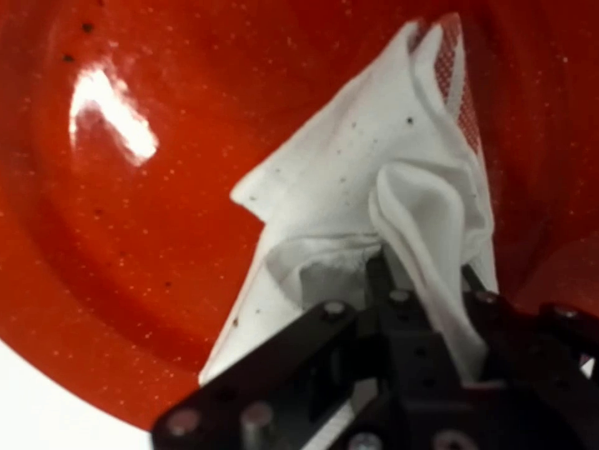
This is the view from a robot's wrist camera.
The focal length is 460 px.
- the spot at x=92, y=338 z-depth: 204mm.
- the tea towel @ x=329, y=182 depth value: 155mm.
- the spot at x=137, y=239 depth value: 200mm.
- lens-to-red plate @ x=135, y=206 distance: 194mm.
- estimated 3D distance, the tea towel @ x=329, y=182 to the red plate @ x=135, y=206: 87mm.
